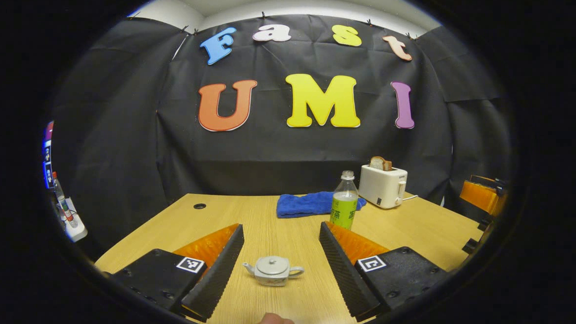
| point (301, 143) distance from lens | 0.675m |
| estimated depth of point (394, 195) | 0.457m |
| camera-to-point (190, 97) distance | 0.644m |
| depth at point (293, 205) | 0.529m |
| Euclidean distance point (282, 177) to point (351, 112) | 0.472m |
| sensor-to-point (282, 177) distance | 0.687m |
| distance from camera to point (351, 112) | 0.655m |
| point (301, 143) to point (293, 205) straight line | 0.307m |
